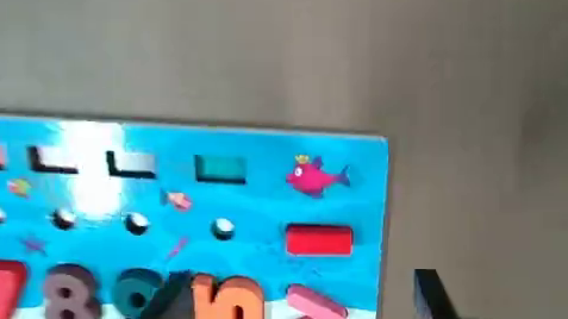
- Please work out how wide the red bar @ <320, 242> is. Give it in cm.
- Approx. 1.5 cm.
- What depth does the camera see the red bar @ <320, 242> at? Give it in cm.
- Approx. 22.6 cm.
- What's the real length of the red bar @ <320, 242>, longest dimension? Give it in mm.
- Approx. 33 mm.
